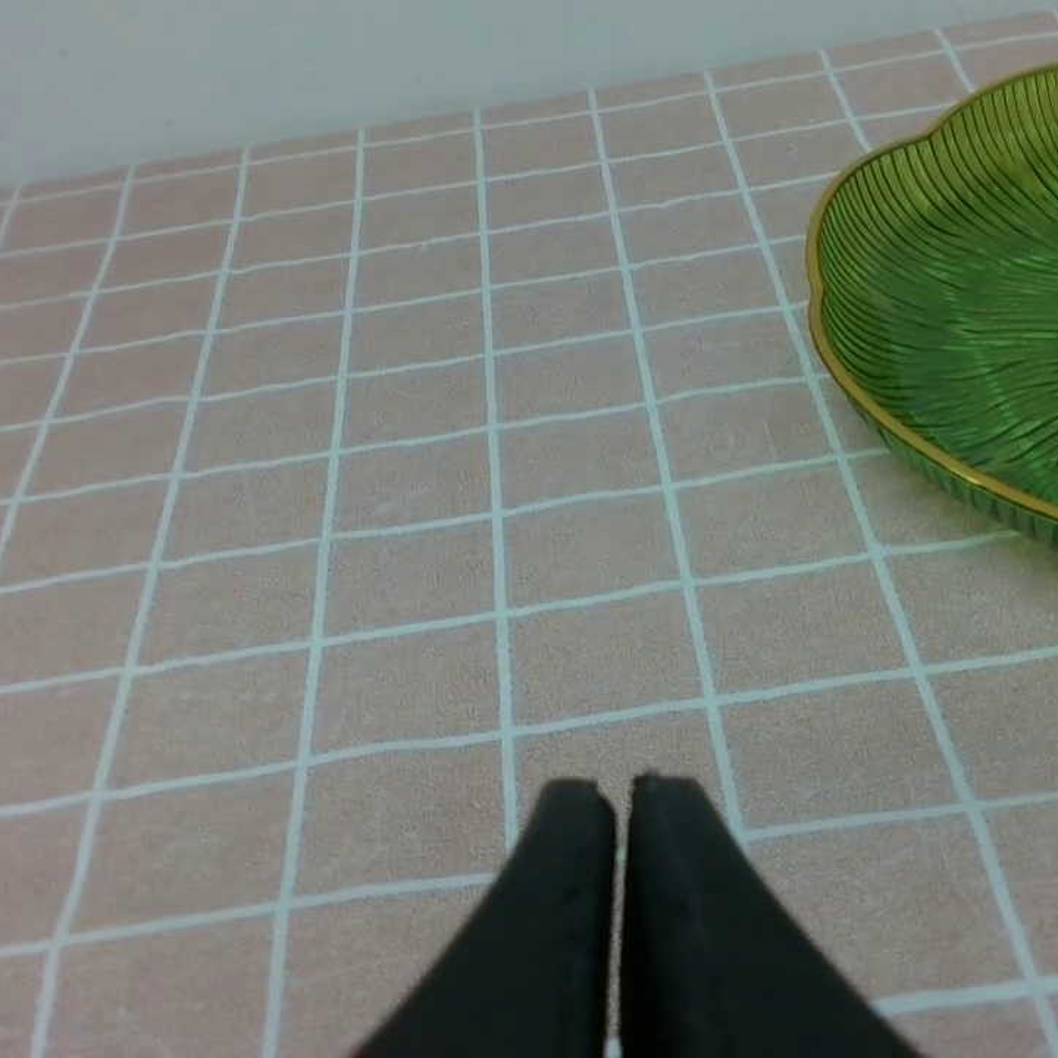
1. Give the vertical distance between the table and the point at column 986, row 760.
roughly 0.0 centimetres
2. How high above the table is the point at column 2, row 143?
roughly 1.7 centimetres
